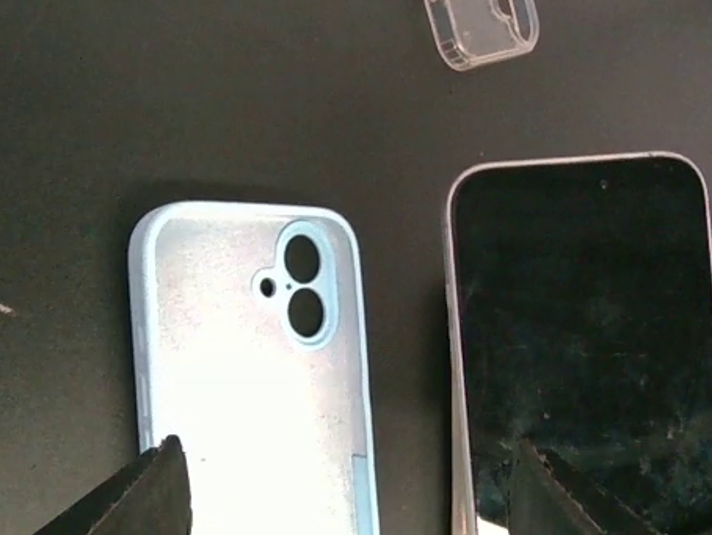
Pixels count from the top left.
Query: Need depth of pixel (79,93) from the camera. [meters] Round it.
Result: It's roughly 0.16 meters from the lens.
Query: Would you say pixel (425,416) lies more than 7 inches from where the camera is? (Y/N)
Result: Y
